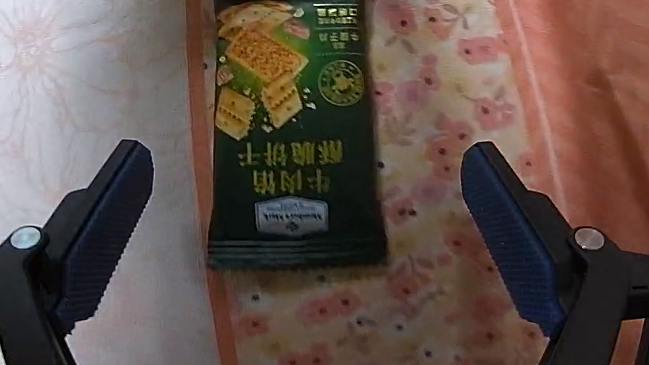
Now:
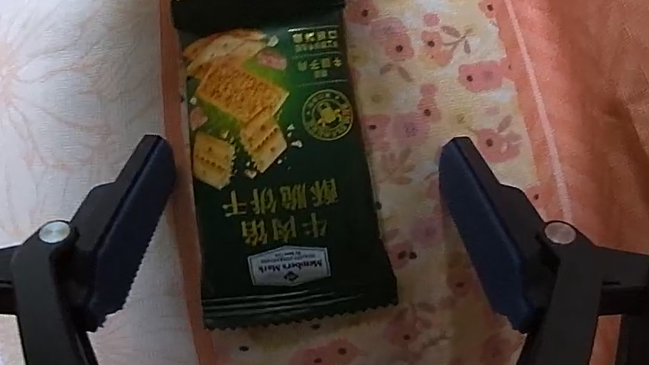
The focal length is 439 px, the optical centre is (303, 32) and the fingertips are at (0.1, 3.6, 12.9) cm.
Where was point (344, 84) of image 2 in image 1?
[359, 56]
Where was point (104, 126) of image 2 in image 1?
[132, 90]
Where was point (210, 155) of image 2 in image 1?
[232, 108]
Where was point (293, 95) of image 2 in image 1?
[312, 63]
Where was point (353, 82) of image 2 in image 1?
[366, 54]
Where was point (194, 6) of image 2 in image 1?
out of view
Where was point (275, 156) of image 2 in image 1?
[290, 115]
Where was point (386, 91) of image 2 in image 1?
[391, 60]
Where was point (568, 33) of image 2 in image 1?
[558, 12]
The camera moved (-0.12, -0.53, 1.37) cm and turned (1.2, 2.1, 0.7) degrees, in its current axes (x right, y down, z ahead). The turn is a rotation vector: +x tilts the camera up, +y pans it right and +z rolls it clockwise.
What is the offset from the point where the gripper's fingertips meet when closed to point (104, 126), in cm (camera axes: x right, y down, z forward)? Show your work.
In image 1: (132, 90)
Lens distortion: too large to triangulate
Estimated depth ≈ 12.3 cm
Right of the camera ≈ -6.1 cm
Down from the camera ≈ 2.9 cm
Offset = (right, down, depth) − fingertips = (-6.1, 2.9, 12.3) − (0.1, 3.6, 12.9) = (-6.2, -0.7, -0.6) cm
Is that point where the fingertips would close? no
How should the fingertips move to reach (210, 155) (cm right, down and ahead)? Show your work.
In image 1: (232, 108)
Lens distortion: too large to triangulate
Estimated depth ≈ 11.1 cm
Right of the camera ≈ -2.5 cm
Down from the camera ≈ 3.2 cm
Offset = (right, down, depth) − fingertips = (-2.5, 3.2, 11.1) − (0.1, 3.6, 12.9) = (-2.6, -0.4, -1.8) cm
Is that point where the fingertips would close? maybe
